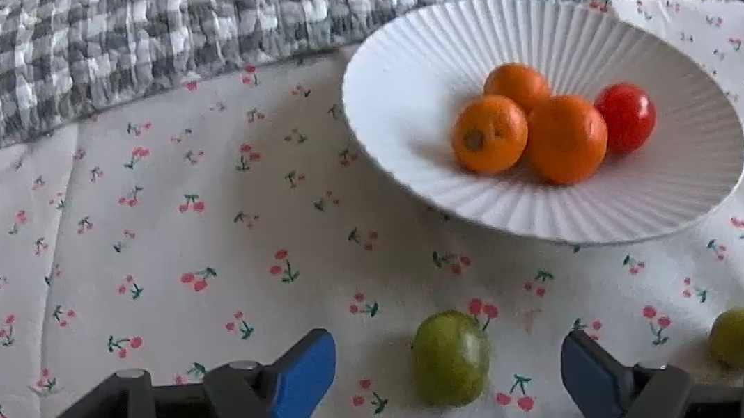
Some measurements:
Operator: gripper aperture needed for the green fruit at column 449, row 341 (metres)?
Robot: approximately 0.026 m
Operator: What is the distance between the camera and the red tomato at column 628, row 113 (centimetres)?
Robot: approximately 24.7 cm
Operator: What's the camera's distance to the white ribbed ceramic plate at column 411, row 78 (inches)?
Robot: approximately 10.9 in
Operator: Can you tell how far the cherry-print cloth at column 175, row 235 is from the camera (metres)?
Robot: approximately 0.228 m
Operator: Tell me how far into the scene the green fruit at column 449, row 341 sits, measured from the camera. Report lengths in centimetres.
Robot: approximately 17.4 cm
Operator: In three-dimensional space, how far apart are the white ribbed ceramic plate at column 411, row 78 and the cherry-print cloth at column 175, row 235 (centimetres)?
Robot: approximately 15.0 cm
